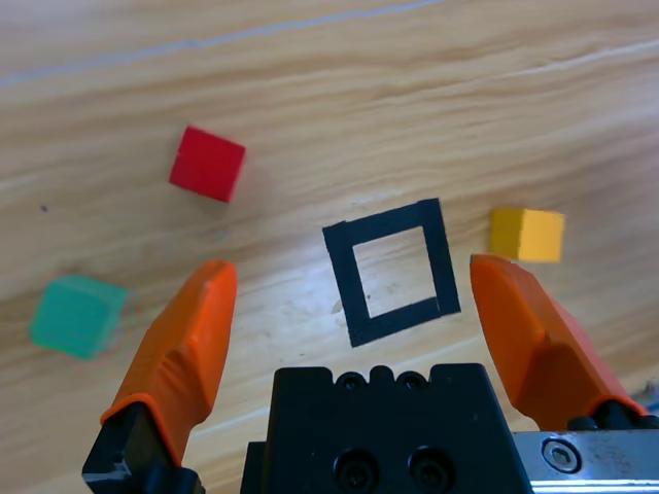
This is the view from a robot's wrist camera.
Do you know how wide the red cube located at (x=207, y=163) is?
4.1 cm

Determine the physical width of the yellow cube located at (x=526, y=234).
4.0 cm

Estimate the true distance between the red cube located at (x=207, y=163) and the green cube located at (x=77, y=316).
12.8 cm

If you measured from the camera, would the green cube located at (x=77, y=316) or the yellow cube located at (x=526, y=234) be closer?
the green cube

